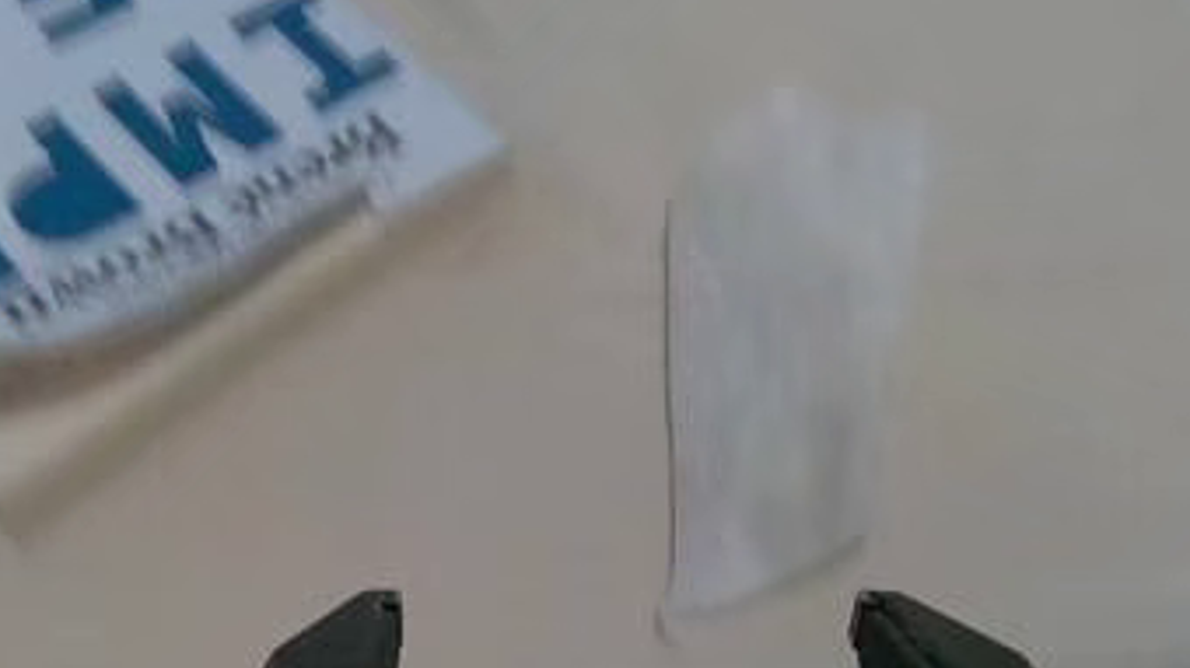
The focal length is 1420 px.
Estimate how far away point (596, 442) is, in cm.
30.0
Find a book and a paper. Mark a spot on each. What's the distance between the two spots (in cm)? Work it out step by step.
Book: at (26, 99), depth: about 32.9 cm
Paper: at (785, 340), depth: about 30.4 cm
Gap across the image: about 18.1 cm
Depth gap = 32.9 - 30.4 = 2.5 cm
Distance = sqrt(gap across the image^2 + depth gap^2) = sqrt(18.1^2 + 2.5^2) = 18.3 cm
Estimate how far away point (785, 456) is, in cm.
29.2
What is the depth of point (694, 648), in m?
0.281
